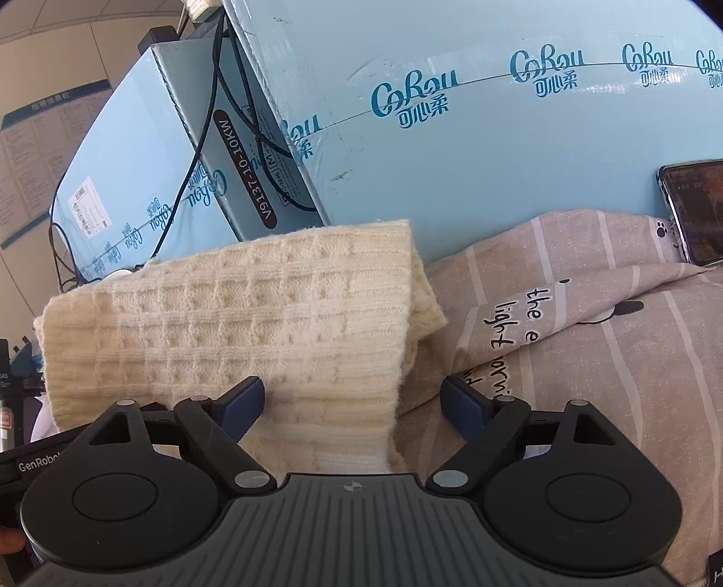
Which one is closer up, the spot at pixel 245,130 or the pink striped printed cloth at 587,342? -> the pink striped printed cloth at 587,342
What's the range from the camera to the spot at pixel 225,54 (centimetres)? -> 22 cm
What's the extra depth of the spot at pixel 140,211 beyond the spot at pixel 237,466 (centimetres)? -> 25 cm
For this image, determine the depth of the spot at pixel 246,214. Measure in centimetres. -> 27 cm
